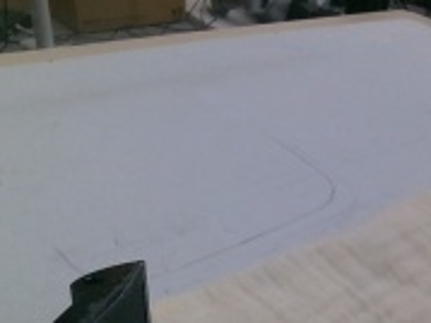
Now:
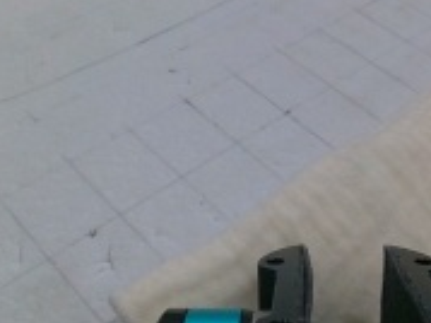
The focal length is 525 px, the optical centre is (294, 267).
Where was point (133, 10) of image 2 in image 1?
[237, 218]
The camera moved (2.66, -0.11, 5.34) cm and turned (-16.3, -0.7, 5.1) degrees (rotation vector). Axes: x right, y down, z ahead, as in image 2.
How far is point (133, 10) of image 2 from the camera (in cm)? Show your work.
Same point in image 1: (237, 218)
Lens distortion: small
Corrected for the turn = (237, 218) rotated by (16.3, 0.7, -5.1) degrees = (228, 65)
Disparity in x = 228 - 133 = 95 px
Pixels from centre = 228 - 294 = -66 px
Depth = (focal length * move right - pixels from centre * move ahead) / disparity = (525 * 2.66 - (-66) * 5.34) / 95 = (1396.5 - (-352.44)) / 95 = 1748.94 / 95 = 18.4 cm
